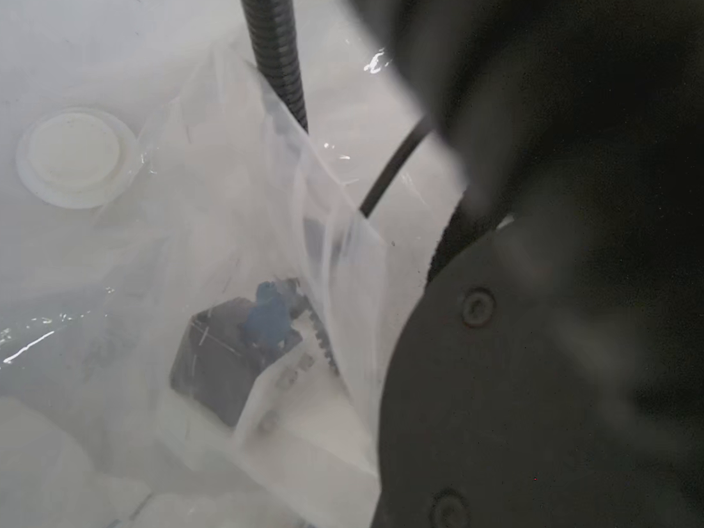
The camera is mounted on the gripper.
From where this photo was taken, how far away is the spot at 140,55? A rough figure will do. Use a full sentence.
In this image, the depth of the spot at 140,55 is roughly 25 cm.

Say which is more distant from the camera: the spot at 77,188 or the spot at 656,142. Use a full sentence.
Comparing the spot at 77,188 with the spot at 656,142, the object at greater depth is the spot at 77,188.

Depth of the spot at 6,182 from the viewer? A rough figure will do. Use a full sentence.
The z-distance from the camera to the spot at 6,182 is 22 cm.

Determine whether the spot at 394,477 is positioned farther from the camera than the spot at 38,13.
no

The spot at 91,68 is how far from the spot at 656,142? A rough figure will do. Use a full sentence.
Measured in 3D, the distance from the spot at 656,142 to the spot at 91,68 is 28 cm.

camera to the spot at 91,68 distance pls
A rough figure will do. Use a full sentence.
From the lens, the spot at 91,68 is about 24 cm away.

